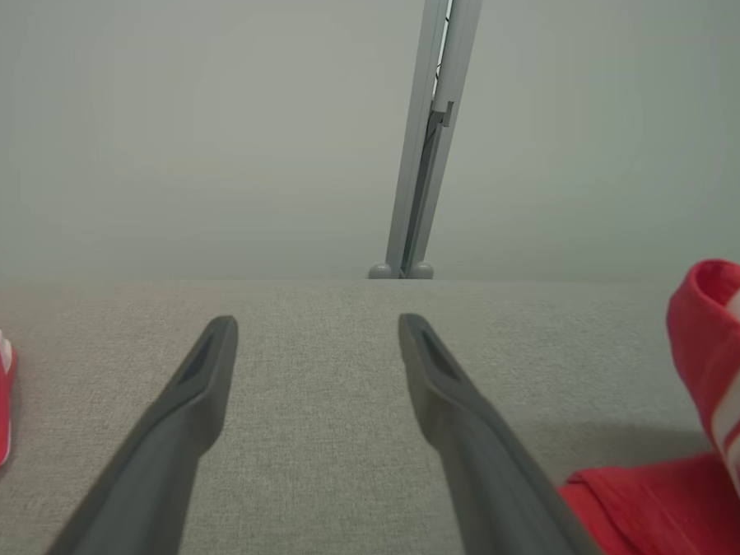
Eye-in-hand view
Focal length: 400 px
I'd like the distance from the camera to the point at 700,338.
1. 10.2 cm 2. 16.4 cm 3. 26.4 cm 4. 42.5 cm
2
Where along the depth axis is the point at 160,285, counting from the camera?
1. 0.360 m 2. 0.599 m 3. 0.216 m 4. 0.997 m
1
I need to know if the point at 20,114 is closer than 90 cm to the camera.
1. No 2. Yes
2
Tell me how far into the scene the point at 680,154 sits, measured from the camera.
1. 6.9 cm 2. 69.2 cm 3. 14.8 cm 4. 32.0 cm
2
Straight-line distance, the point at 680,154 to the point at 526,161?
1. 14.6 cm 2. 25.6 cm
2
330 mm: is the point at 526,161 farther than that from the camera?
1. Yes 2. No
1
